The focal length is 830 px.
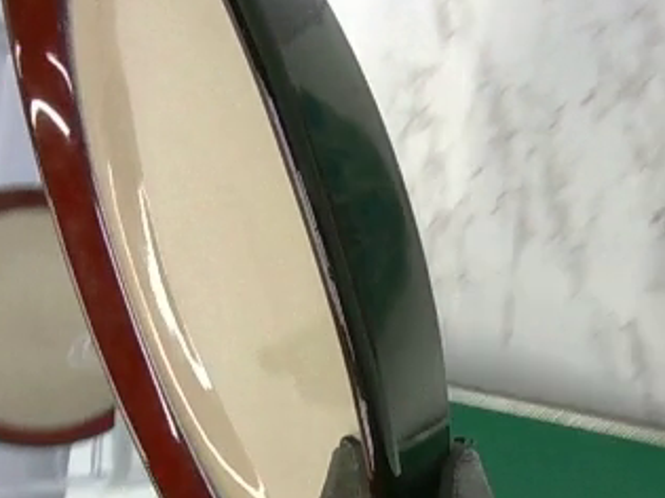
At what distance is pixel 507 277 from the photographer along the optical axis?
41.3 centimetres

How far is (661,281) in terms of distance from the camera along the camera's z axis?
1.114 feet

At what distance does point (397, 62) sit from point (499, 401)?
243 millimetres

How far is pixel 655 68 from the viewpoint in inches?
14.38

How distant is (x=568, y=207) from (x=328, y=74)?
297mm

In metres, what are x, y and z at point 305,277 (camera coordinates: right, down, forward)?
(-0.005, 0.006, 0.176)

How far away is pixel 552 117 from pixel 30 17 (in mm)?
253

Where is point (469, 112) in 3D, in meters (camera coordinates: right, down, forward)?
(0.076, -0.074, 0.461)

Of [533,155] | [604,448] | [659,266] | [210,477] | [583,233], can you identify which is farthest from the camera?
[533,155]

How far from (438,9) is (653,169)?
0.642 ft

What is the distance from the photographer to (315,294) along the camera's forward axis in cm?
17.4

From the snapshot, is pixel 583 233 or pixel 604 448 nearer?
pixel 604 448

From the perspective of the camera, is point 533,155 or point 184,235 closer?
point 184,235

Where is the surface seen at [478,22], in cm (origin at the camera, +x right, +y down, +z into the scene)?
(8.2, -12.5, 47.0)

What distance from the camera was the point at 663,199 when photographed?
13.68 inches

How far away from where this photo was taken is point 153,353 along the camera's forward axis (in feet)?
0.873

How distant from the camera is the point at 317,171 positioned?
0.349 feet

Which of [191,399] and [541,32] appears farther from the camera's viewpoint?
[541,32]

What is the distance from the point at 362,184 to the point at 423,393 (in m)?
0.032

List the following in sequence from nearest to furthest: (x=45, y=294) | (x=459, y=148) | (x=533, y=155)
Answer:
(x=533, y=155)
(x=459, y=148)
(x=45, y=294)

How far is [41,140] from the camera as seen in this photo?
10.41 inches

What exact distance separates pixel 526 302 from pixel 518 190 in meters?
0.059

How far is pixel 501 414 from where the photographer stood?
0.349m
